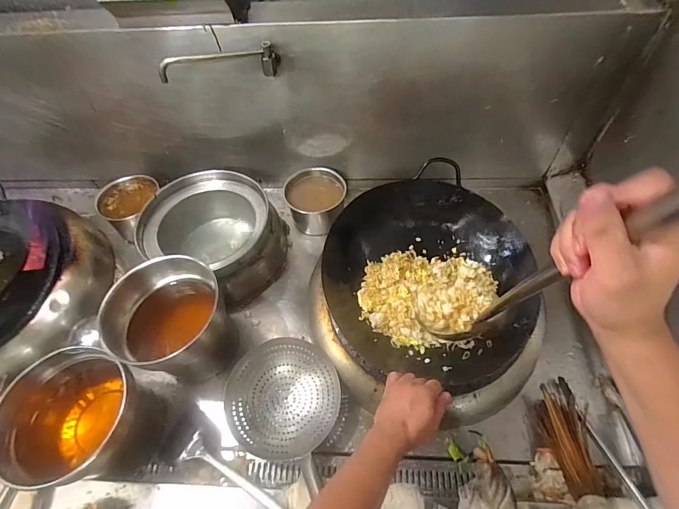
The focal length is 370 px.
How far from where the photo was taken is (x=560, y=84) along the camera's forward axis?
918 millimetres

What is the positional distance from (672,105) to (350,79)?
716 mm

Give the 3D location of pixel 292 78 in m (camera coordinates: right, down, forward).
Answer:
(-0.118, -0.445, 0.924)

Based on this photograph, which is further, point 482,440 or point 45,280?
point 45,280

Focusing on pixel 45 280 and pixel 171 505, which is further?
pixel 45 280

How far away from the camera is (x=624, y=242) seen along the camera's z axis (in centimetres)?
24.5

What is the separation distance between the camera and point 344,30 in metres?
0.910

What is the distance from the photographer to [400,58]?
98.3cm

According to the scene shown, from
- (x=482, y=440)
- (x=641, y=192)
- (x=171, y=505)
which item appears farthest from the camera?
(x=482, y=440)

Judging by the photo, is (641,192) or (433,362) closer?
(641,192)

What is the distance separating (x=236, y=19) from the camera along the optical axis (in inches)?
30.93

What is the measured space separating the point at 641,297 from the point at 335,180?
2.877 ft

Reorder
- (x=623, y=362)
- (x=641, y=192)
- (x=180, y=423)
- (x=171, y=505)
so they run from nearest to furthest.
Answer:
(x=641, y=192), (x=623, y=362), (x=171, y=505), (x=180, y=423)

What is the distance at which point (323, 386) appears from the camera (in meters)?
0.808

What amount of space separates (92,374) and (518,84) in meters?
1.222

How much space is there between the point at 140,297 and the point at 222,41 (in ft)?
1.951

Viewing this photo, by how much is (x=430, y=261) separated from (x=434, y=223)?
0.089 m

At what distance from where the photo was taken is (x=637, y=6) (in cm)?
79.5

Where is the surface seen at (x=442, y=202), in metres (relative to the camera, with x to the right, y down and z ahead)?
(0.238, -0.120, 0.848)

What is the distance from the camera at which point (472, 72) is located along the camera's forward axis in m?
0.984

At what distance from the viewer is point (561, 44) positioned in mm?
866

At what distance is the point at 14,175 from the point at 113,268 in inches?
20.61

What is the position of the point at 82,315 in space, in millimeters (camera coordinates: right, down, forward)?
(-649, 155, 929)
